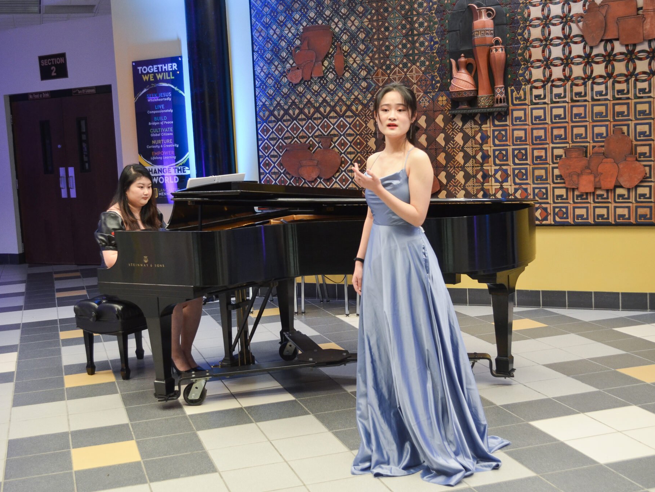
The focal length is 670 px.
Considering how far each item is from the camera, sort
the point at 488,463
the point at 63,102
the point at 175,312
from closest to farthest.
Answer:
the point at 488,463 < the point at 175,312 < the point at 63,102

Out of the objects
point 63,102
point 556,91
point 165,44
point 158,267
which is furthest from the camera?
point 63,102

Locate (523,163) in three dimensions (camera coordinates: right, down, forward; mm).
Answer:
(1560, -653, 5390)

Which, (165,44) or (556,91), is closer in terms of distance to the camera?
(556,91)

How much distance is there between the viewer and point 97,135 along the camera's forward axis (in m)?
8.57

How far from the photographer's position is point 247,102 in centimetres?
630

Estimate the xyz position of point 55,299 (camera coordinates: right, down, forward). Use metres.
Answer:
(-2.72, 0.53, 6.67)

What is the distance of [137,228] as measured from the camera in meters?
3.95

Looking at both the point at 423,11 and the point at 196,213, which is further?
the point at 423,11

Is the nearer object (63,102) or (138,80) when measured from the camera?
(138,80)

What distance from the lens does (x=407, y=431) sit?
2643mm

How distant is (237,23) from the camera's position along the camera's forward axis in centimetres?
622

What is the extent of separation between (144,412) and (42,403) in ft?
2.13

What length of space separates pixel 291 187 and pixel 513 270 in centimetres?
128

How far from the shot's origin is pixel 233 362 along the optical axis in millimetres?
3996

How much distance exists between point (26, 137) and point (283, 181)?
15.6ft

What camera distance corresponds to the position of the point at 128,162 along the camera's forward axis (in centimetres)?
705

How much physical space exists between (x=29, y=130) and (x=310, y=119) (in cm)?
495

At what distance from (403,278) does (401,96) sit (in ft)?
2.26

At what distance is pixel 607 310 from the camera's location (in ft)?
17.2

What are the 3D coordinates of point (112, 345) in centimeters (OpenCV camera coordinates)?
(-156, 72, 484)

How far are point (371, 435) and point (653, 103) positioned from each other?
12.2 feet

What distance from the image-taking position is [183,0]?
659cm
